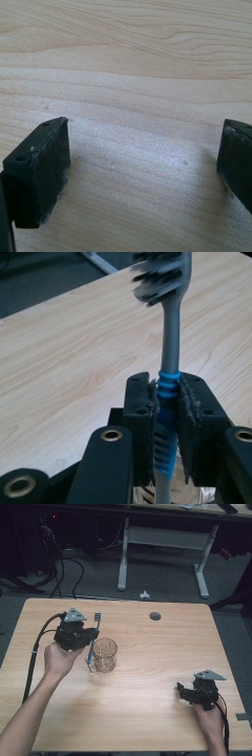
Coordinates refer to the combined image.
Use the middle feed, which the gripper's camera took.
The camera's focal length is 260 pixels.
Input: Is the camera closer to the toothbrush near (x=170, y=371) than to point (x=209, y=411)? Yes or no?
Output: no
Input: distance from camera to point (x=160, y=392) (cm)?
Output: 10.3 cm from the camera.
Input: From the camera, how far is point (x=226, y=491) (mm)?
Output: Around 70 mm.
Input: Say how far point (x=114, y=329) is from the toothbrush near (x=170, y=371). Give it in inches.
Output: Approximately 11.3 in.
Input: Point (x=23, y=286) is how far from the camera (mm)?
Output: I'd estimate 1547 mm.
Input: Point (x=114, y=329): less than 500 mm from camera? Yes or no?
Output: yes
